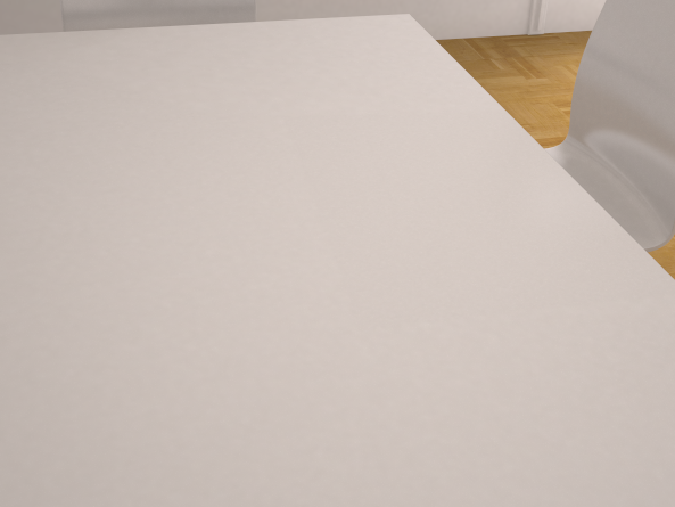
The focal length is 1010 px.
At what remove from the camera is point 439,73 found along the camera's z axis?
7.00 ft

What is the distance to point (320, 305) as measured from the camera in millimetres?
1401

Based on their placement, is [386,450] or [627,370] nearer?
[386,450]

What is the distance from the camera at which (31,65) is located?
6.85 ft

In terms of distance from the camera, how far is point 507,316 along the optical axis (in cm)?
139

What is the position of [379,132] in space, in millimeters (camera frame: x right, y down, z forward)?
(79, -226, 1875)

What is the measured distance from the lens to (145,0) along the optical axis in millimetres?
2486

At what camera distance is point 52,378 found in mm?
1257

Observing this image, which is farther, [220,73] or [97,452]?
[220,73]

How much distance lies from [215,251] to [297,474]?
472mm

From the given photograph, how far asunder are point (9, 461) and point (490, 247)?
75 cm

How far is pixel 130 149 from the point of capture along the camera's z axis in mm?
1780

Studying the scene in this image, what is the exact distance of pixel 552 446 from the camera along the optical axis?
46.4 inches

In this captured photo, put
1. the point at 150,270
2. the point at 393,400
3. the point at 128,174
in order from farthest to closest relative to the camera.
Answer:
the point at 128,174, the point at 150,270, the point at 393,400

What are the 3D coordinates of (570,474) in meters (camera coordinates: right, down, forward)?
(0.26, 0.25, 1.14)

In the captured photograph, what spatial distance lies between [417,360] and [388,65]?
3.33ft

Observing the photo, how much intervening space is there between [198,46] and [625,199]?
1009 mm

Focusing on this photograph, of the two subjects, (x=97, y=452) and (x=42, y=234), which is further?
(x=42, y=234)

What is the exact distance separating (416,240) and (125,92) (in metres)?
0.75

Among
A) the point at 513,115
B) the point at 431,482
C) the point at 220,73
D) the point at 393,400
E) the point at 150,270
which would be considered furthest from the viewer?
the point at 513,115

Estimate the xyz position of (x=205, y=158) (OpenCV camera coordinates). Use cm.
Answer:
(-23, -16, 176)

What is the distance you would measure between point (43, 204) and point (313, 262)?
0.45 meters

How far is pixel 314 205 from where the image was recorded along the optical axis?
164 centimetres
